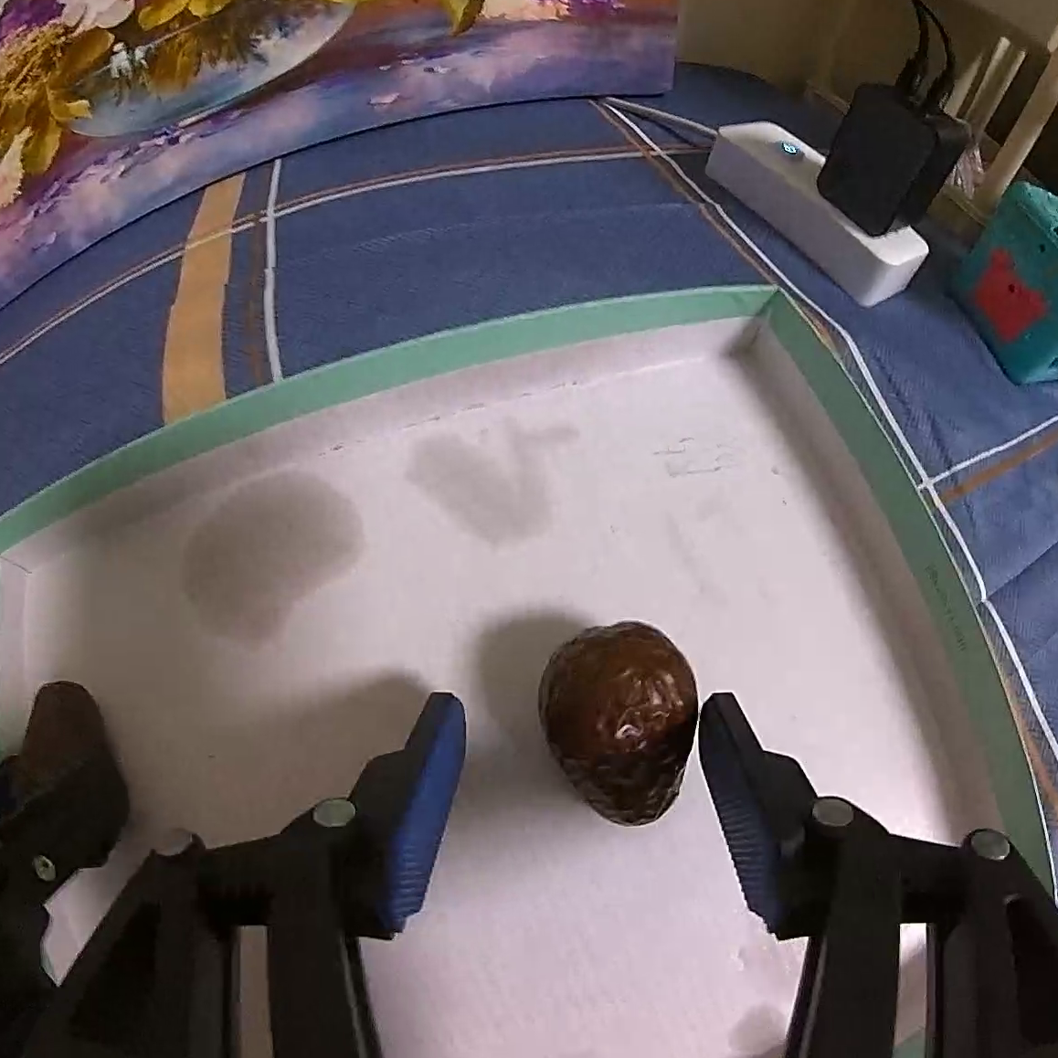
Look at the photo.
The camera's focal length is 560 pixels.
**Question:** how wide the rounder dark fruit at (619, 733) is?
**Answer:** 34 mm.

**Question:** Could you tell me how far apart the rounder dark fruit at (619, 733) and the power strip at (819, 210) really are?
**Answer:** 238 mm.

